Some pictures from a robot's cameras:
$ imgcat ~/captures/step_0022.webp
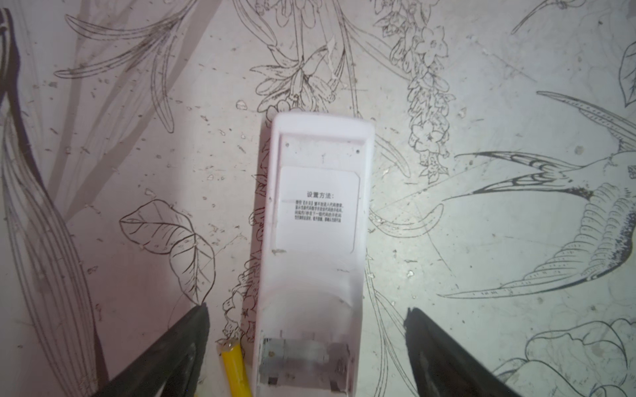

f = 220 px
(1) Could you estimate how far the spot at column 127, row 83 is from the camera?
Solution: 13 cm
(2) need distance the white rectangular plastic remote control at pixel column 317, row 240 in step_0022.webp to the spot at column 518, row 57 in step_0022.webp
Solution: 16 cm
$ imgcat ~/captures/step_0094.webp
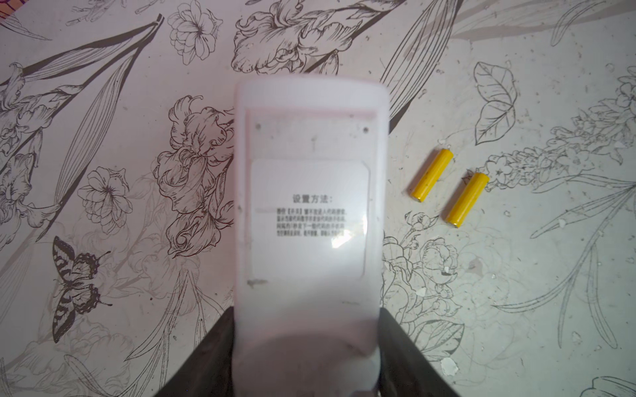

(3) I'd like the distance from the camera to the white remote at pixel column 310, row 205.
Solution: 8 cm
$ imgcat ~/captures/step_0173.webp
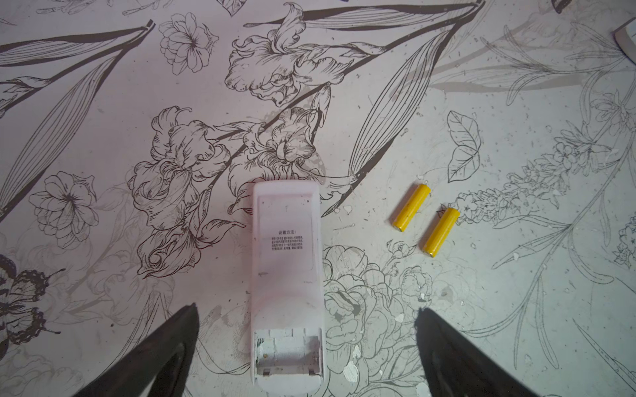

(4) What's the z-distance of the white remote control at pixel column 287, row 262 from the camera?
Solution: 17 cm
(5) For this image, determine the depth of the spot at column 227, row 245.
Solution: 19 cm
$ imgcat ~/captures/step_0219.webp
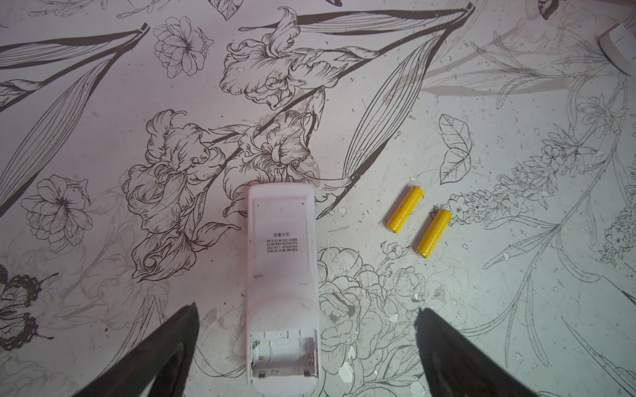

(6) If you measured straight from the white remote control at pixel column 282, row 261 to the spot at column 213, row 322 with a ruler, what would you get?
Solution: 7 cm
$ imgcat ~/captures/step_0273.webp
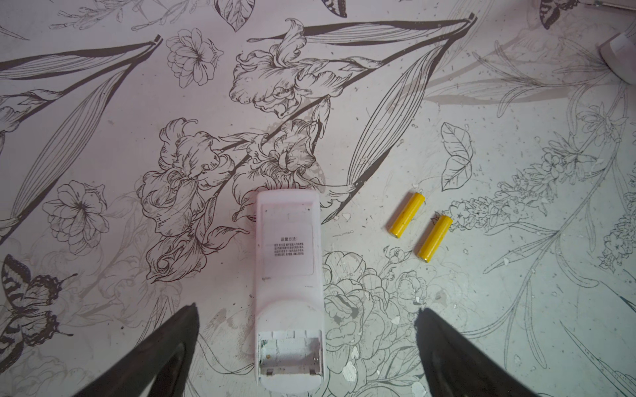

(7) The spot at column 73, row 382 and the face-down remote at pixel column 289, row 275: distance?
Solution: 19 cm
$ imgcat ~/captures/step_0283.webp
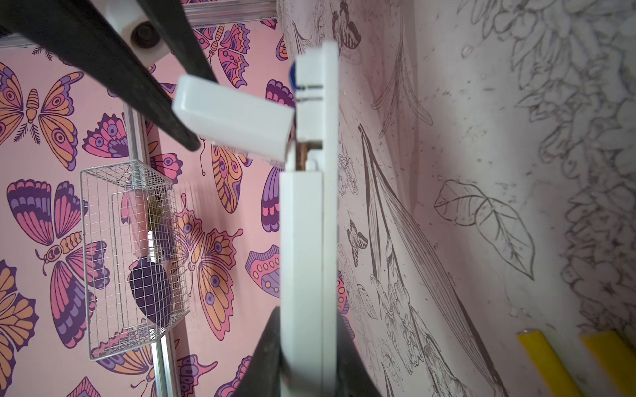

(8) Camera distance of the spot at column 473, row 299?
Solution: 15 cm
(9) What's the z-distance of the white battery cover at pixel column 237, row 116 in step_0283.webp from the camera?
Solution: 6 cm
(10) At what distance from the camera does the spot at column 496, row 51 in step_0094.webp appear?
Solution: 18 cm
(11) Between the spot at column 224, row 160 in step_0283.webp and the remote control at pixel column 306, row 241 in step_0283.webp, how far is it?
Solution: 55 cm
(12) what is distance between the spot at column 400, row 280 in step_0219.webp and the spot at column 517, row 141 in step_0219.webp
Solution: 17 cm
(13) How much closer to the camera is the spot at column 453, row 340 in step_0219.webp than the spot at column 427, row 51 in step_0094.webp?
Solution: 12 cm
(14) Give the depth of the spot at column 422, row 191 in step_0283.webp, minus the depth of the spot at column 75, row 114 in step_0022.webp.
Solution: 5 cm
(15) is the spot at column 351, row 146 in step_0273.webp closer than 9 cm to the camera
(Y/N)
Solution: N
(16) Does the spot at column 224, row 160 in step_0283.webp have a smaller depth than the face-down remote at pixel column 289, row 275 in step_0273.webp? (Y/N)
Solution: N
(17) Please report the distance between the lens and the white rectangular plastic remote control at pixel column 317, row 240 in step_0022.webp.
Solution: 12 cm
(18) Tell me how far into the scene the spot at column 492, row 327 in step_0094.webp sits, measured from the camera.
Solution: 16 cm
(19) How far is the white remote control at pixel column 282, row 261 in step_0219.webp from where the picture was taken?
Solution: 18 cm
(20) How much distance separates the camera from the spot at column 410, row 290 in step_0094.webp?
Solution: 17 cm
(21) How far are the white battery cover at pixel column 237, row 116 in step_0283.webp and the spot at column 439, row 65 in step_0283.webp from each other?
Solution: 14 cm
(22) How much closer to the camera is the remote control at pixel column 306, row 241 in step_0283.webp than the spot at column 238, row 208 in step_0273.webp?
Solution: 15 cm
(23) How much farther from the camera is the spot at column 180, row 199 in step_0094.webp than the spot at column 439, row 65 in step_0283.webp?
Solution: 7 cm
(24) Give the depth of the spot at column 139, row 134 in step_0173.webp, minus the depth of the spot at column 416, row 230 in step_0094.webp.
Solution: 3 cm
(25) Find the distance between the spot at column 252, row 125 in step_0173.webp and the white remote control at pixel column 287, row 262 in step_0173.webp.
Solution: 12 cm
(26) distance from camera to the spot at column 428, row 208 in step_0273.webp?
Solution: 21 cm
